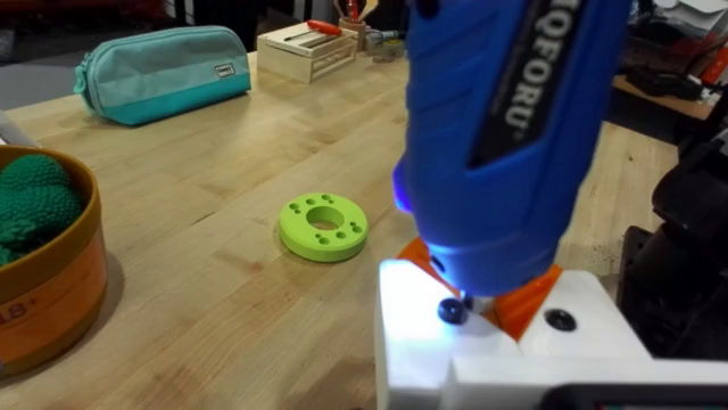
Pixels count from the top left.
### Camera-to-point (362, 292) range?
~14.3 in.

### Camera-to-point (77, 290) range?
~10.5 in.

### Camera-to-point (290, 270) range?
~14.6 in.

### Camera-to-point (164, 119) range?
~21.0 in.

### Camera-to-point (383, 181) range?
~19.9 in.

